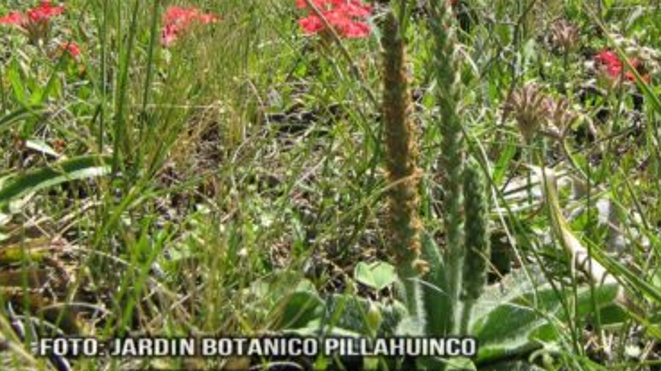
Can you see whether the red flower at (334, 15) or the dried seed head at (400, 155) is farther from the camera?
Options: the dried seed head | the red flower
the red flower
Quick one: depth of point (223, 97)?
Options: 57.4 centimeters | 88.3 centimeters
57.4 centimeters
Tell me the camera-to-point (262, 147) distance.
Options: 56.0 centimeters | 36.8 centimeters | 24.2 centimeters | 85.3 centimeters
56.0 centimeters
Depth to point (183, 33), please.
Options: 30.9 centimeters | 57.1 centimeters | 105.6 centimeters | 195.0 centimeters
57.1 centimeters
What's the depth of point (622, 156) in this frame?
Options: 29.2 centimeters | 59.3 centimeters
59.3 centimeters
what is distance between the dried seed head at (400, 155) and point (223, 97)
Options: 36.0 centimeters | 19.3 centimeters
19.3 centimeters
